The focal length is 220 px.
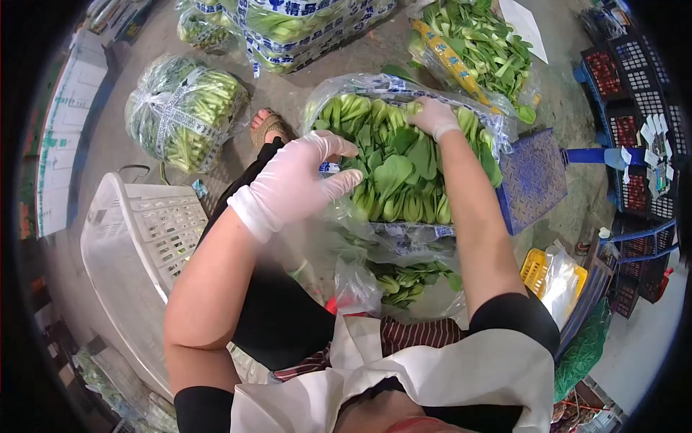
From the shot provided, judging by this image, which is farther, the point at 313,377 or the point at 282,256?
the point at 282,256

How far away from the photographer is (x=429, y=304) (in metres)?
0.59

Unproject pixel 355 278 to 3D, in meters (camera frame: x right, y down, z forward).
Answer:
(-0.002, 0.081, 0.265)

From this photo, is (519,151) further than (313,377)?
Yes

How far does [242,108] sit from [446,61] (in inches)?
25.39

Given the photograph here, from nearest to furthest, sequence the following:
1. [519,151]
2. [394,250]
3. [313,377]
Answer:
[313,377] → [394,250] → [519,151]

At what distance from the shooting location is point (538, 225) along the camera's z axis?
731 mm

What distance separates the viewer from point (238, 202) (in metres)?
0.19

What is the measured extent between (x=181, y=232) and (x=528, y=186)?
1.10 metres

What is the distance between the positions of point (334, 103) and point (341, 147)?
0.27 meters

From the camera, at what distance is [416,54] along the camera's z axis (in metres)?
0.55

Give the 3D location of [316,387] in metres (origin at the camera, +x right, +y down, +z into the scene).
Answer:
(-0.041, 0.176, 0.168)

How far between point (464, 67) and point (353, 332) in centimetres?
72.7

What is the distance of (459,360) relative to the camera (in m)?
0.19

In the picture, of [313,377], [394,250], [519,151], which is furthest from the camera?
[519,151]

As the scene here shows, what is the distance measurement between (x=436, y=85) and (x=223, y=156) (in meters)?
0.74

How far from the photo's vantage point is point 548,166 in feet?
1.97

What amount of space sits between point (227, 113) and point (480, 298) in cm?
72.5

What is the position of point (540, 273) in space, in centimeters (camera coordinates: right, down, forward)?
(74.2, 24.9, 63.9)

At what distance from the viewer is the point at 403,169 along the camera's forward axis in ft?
1.63

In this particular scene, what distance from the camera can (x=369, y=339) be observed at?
11.69 inches

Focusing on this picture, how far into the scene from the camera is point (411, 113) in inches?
18.65
